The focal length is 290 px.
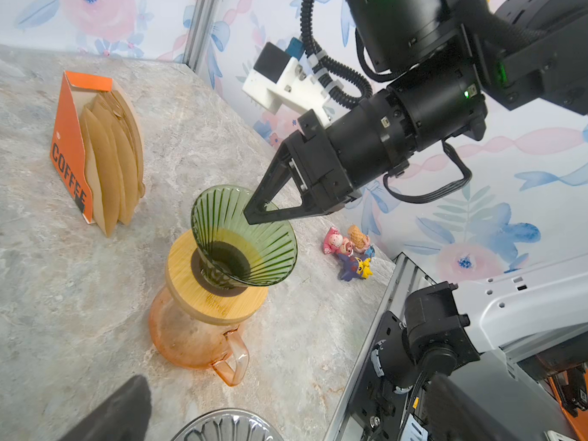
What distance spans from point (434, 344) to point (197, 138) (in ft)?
1.685

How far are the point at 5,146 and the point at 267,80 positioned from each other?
1.161 ft

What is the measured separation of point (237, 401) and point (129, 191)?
25.9cm

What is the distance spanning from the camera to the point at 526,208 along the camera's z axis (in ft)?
1.774

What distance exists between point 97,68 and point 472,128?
0.651 metres

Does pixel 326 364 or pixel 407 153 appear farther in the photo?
pixel 326 364

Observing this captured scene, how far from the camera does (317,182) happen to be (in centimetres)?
21.7

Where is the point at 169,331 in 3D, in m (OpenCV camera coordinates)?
(-0.118, 0.098, 0.271)

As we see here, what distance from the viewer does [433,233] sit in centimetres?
64.1

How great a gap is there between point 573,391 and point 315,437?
65.5 cm

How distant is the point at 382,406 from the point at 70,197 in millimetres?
470

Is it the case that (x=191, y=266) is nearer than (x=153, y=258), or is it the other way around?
(x=191, y=266)

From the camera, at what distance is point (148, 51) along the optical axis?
0.697 meters

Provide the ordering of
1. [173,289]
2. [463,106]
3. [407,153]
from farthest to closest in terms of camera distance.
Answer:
[173,289] → [407,153] → [463,106]

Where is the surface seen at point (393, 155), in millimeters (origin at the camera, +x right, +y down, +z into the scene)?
(73, -45, 212)

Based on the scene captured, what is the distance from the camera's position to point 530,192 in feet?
1.739

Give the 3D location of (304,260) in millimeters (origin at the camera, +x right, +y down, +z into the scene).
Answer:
(17, 66, 498)

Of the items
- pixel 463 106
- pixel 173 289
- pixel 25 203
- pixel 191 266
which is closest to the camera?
pixel 463 106

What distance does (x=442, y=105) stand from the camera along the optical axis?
195 millimetres

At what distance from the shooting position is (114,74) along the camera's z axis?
56.9 cm

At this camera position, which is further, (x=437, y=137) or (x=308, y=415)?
(x=308, y=415)

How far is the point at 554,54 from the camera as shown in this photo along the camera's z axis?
0.531ft

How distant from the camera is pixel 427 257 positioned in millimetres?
665
